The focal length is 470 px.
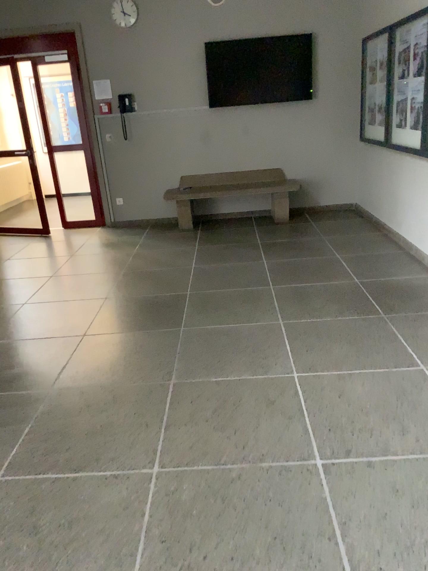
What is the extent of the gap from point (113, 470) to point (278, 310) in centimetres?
180

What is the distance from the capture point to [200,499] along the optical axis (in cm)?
182

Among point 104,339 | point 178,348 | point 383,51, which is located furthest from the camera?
point 383,51

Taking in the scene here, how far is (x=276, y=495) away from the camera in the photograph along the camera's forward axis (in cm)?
181

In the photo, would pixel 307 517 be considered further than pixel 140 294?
No

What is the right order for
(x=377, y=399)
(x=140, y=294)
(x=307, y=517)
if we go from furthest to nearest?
(x=140, y=294) > (x=377, y=399) > (x=307, y=517)

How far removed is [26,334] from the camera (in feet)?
11.1

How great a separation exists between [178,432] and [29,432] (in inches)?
29.0

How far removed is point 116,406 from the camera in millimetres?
2463

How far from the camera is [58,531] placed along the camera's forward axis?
1741 mm

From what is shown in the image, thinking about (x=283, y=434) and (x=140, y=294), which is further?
(x=140, y=294)

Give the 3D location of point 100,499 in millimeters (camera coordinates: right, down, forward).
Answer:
(-444, 867, 1863)

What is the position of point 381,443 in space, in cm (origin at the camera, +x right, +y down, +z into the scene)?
(72, 71, 203)

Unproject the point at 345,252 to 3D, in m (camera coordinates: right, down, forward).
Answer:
(1.28, -0.26, 4.59)

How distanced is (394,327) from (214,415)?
4.60 ft

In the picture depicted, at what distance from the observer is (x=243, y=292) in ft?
12.6

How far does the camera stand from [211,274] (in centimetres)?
430

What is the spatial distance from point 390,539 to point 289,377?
1.07 meters

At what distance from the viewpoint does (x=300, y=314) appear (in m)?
3.35

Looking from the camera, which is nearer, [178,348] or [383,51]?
[178,348]

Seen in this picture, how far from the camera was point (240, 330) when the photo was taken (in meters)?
3.20

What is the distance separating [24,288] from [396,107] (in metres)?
3.88

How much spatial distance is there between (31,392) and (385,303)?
95.4 inches
